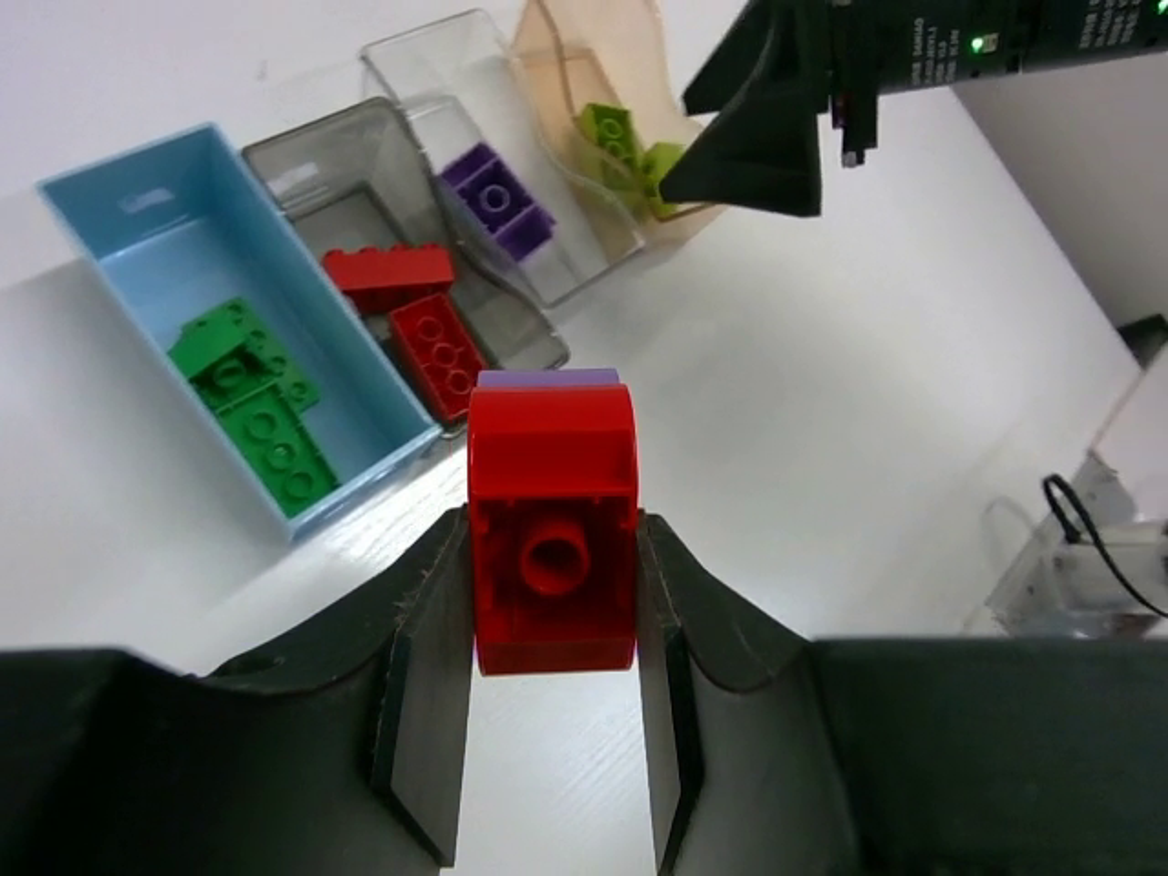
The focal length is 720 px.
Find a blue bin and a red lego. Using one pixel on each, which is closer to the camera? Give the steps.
Blue bin: pixel (172, 219), depth ≈ 34.6 cm
Red lego: pixel (553, 448), depth ≈ 13.3 cm
Depths: 13.3 < 34.6
Closer: red lego
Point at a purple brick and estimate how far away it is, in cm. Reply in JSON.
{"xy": [573, 375], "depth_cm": 15.0}
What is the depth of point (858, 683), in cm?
3.7
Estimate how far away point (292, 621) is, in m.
0.335
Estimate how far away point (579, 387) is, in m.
0.141
